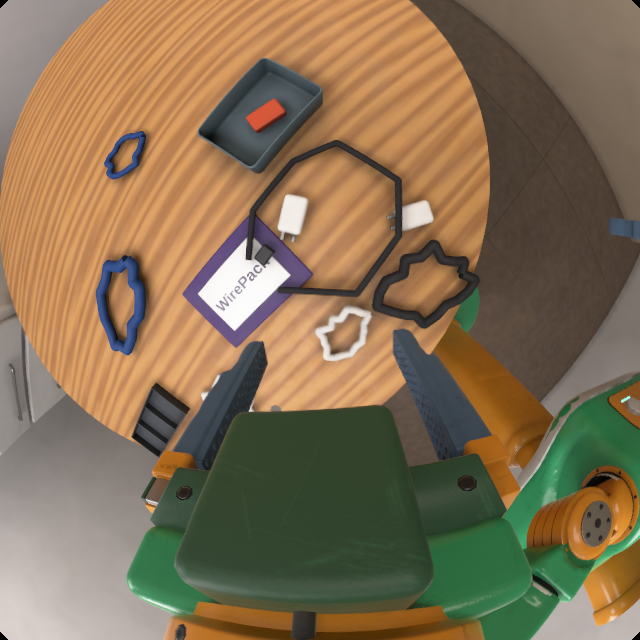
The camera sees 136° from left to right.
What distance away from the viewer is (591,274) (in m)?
1.02

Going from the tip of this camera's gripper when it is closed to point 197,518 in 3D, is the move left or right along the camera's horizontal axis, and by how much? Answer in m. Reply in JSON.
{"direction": "left", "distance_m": 0.022}

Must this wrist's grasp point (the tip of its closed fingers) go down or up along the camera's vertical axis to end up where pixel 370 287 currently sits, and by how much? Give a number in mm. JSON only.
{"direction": "up", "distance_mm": 66}

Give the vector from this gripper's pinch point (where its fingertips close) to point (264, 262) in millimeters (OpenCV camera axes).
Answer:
(-84, -98, 200)

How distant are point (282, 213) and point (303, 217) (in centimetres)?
2.9

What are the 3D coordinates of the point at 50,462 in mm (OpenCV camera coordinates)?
(-1616, 854, 857)

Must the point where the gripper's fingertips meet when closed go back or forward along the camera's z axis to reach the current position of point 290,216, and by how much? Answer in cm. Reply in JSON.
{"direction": "forward", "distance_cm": 17.8}

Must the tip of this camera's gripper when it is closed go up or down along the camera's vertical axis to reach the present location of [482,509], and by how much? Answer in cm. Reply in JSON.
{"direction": "down", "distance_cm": 2.2}

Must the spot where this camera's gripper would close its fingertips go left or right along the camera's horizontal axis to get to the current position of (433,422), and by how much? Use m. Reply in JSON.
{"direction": "right", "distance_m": 0.037}

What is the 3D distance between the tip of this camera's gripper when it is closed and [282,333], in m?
0.27

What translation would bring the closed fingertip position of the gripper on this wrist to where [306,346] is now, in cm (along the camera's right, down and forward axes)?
(-2.7, 2.5, 26.3)

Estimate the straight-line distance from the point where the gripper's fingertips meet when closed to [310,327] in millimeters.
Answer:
253

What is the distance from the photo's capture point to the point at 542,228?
97.4 cm

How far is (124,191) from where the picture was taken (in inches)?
13.60

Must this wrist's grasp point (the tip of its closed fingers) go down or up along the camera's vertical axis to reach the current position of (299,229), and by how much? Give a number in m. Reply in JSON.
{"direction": "up", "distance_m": 0.141}

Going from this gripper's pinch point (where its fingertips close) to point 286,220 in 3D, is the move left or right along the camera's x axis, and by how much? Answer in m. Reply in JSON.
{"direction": "left", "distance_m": 0.051}

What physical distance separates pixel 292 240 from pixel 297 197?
6.1cm

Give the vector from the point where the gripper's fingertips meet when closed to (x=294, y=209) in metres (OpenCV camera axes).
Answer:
(-0.040, -0.167, 0.175)

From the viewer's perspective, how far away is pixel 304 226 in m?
0.37
